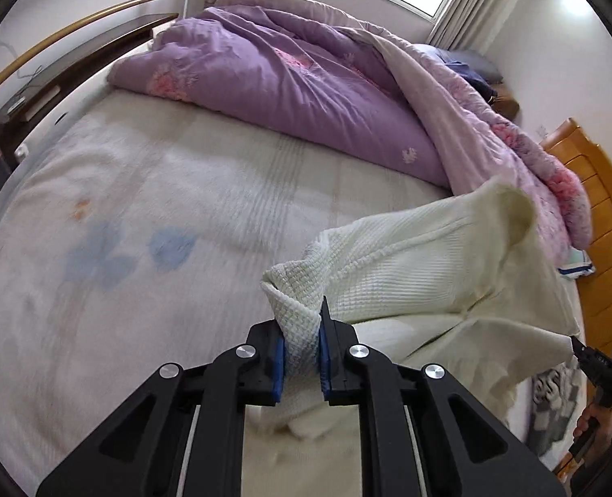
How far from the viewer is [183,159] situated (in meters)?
0.329

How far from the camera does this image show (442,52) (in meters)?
1.466

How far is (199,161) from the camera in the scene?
33.8cm

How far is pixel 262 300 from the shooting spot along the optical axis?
0.911 ft

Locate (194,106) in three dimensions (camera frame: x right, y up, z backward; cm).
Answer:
(-21.7, 27.7, -39.2)

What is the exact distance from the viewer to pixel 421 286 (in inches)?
6.44

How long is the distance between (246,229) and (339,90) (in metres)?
0.350

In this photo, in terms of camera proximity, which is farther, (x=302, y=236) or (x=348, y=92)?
(x=348, y=92)

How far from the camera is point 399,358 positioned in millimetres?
150

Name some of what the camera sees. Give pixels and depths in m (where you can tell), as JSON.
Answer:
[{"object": "bed sheet", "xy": [147, 232], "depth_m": 0.265}, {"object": "wooden headboard", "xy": [597, 207]}, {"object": "cream waffle-knit garment", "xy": [414, 264], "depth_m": 0.168}, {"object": "purple floral quilt", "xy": [293, 82], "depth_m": 0.400}]

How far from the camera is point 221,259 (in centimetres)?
28.3

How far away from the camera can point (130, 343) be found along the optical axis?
20.5 centimetres

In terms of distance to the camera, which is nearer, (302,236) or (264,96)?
(302,236)

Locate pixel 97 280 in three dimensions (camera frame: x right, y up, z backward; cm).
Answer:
(-24.9, -4.0, -21.6)

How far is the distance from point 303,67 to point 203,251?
43.5cm

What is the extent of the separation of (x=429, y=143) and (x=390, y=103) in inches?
4.80

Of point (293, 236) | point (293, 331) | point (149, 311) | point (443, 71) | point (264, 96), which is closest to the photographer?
point (293, 331)

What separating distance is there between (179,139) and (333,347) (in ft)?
1.321
